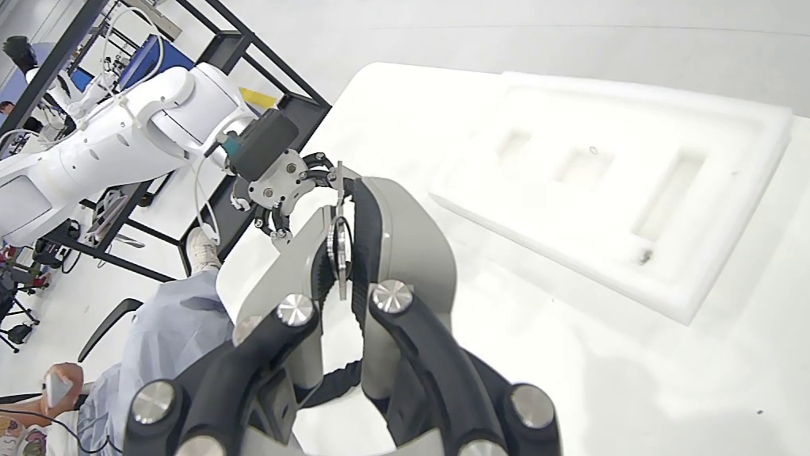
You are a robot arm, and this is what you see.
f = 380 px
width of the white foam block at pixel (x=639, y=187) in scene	29.7 centimeters
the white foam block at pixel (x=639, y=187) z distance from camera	36.4 centimeters
